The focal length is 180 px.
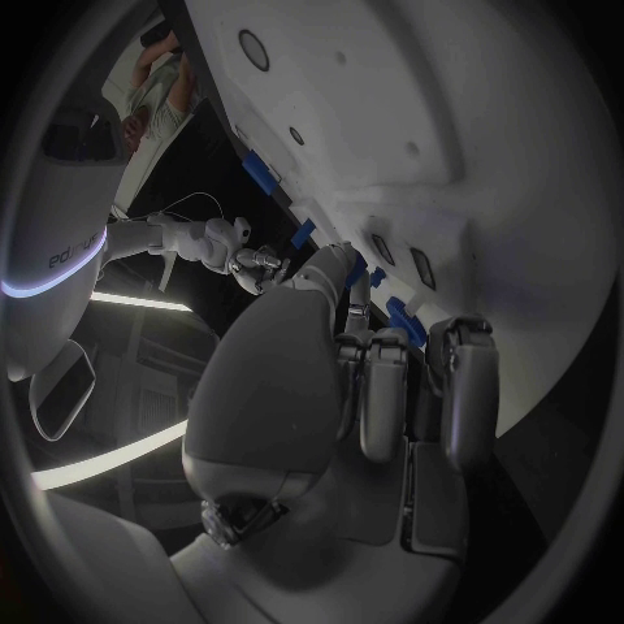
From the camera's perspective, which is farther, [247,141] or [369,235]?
[247,141]

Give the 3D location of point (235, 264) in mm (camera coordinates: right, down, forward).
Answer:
(-192, -94, 401)

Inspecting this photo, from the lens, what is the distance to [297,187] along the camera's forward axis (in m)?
0.223

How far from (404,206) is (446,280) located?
0.117 feet

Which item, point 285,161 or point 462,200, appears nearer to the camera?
point 462,200

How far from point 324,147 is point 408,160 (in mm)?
54

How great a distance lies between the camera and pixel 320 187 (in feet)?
0.510

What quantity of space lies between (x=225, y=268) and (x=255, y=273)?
0.295ft

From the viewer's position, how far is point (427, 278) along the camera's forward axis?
87 mm

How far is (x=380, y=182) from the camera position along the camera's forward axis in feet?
0.218

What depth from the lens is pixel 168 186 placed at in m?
0.783

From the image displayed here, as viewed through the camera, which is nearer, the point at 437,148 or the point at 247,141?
the point at 437,148

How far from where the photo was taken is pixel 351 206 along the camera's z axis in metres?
0.121

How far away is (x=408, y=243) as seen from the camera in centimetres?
8.1

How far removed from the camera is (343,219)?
0.457 feet

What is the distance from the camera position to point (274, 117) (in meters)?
0.090

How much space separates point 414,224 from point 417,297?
0.076 meters

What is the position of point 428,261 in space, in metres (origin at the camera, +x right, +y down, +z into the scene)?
(0.057, -0.020, 0.075)

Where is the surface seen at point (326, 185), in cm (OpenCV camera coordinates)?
(1.0, -7.6, 11.9)

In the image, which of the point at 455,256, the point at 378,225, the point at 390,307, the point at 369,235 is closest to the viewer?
the point at 455,256

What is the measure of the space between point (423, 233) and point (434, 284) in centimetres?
3.0

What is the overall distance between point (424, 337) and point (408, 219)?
0.456ft

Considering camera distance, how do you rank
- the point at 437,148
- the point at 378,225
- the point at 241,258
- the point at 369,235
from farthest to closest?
1. the point at 241,258
2. the point at 369,235
3. the point at 378,225
4. the point at 437,148
